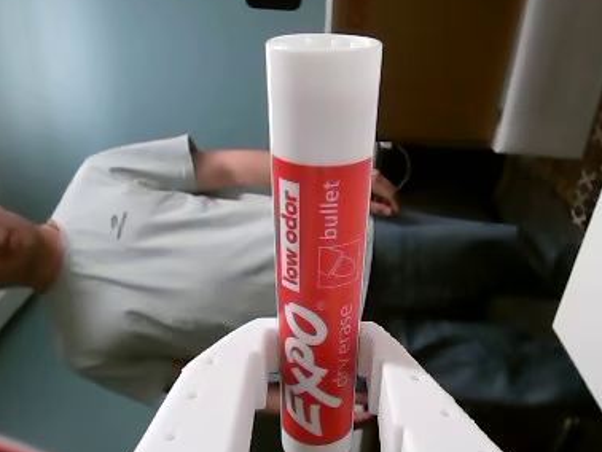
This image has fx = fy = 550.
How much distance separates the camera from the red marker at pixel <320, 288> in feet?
0.4 feet
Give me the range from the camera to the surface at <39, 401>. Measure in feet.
9.8 feet
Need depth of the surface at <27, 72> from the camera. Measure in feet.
10.1 feet
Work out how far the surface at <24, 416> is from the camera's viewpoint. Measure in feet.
9.5 feet
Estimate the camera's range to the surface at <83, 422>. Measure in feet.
9.4 feet
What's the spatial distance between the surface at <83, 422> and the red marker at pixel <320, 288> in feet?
10.3 feet
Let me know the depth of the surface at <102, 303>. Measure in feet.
2.9 feet
